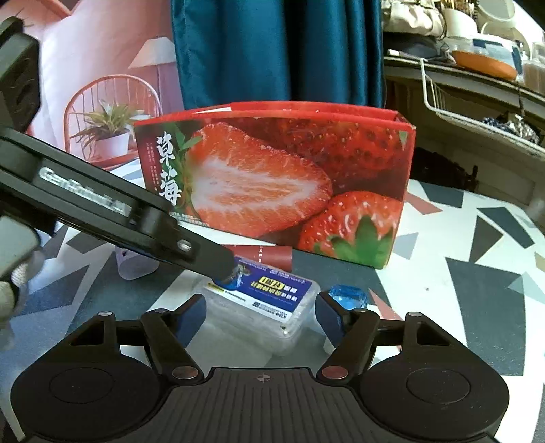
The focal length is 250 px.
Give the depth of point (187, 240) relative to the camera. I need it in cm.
Point (187, 240) sits about 11.8 centimeters away.
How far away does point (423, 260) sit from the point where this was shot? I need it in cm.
I'd estimate 22.0 centimeters.
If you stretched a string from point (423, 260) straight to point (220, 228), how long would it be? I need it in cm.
They're about 22.1 centimeters apart.
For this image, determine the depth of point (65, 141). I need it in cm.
The depth is 72.0 centimeters.
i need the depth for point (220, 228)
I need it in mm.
I'd say 281 millimeters.
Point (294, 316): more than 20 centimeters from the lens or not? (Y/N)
N
